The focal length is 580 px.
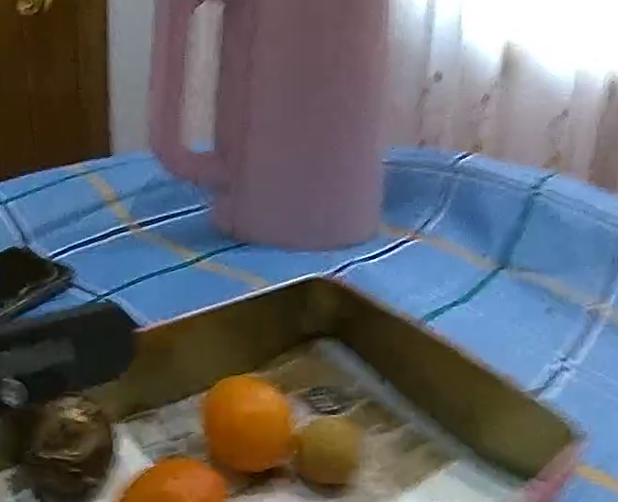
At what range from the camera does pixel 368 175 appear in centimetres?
42.9

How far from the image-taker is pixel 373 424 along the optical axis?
244 millimetres

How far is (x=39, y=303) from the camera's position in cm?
32.2

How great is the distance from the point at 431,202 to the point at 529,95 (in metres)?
0.848

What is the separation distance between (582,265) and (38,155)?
947 mm

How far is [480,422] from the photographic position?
221 mm

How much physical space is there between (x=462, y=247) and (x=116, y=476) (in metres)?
0.313

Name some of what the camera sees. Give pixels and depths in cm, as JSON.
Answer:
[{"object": "small yellow-green fruit", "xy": [331, 451], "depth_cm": 20.5}, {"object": "dark brown round fruit", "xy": [68, 446], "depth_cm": 18.5}]

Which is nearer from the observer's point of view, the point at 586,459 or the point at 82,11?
the point at 586,459

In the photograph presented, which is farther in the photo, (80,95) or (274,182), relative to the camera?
(80,95)

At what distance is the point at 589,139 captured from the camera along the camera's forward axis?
48.93 inches

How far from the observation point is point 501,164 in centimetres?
48.0

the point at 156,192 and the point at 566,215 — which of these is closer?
the point at 566,215

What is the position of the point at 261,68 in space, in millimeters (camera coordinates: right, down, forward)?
(-31, -126, 383)

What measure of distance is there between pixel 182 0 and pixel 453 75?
0.819 m

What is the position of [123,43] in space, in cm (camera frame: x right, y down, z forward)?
(-32.6, -39.1, 97.7)

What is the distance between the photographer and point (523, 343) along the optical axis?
1.049ft

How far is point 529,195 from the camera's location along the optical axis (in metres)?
0.434
